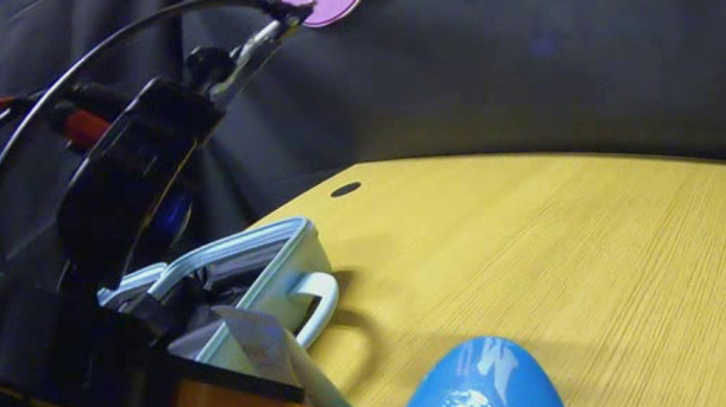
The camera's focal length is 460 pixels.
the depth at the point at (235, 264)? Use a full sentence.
The range from the camera to the point at (235, 264) is 0.498 m.
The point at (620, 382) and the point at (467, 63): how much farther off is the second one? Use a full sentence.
The camera's distance to the point at (467, 63) is greater than its distance to the point at (620, 382) by 0.454 m.
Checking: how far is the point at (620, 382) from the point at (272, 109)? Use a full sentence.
The vector from the point at (620, 382) to the point at (272, 109) has a length of 1.049 m.
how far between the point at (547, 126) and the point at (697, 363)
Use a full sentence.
The real-world distance between the point at (547, 126) and the point at (697, 363) is approximately 0.489 m.
